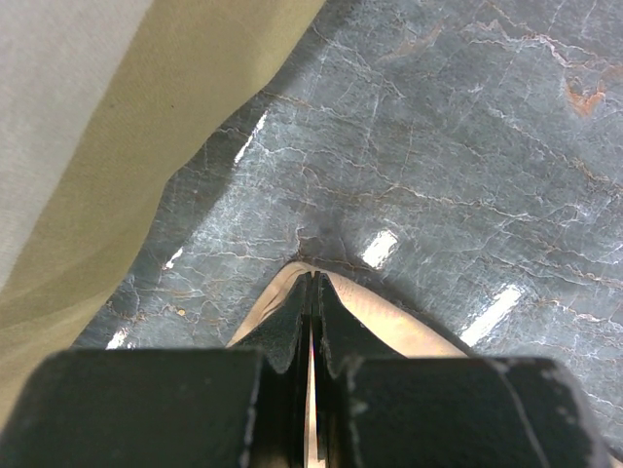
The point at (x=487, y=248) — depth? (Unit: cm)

The point at (x=487, y=248) is at a depth of 18.4 cm.

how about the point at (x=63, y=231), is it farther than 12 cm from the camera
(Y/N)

N

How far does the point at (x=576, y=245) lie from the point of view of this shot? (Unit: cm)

The point at (x=576, y=245) is at a depth of 18.4 cm.

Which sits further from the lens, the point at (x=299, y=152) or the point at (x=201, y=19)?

For the point at (x=201, y=19) versus the point at (x=299, y=152), the deeper object is the point at (x=299, y=152).

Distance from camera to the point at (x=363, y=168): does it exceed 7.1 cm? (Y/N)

Y

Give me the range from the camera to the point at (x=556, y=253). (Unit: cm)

Along the camera's viewing axis, the point at (x=556, y=253) is 18.6 cm out.

